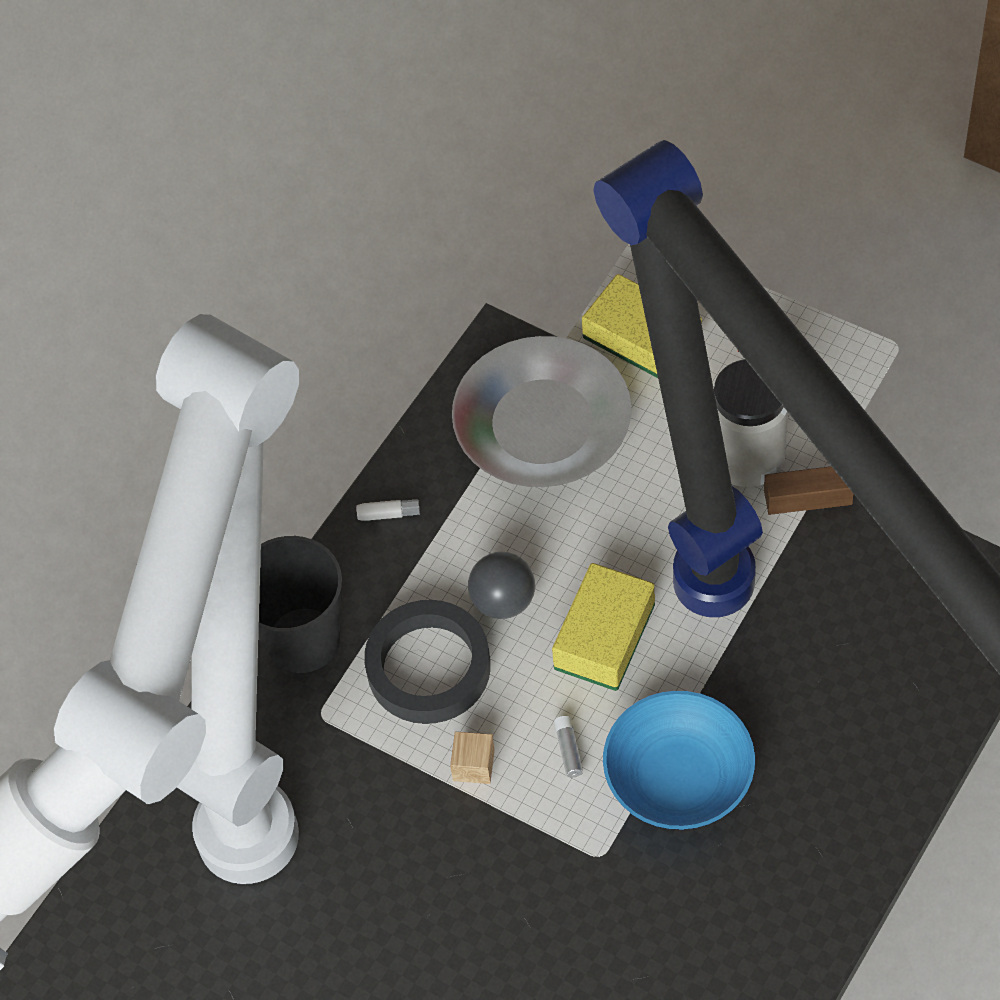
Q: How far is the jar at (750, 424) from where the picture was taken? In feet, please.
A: 6.8ft
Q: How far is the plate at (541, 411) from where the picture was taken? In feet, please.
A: 7.3ft
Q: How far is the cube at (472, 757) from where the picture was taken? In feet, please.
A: 6.6ft
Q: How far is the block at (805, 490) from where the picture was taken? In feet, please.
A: 7.0ft
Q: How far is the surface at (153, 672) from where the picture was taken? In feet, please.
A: 5.0ft
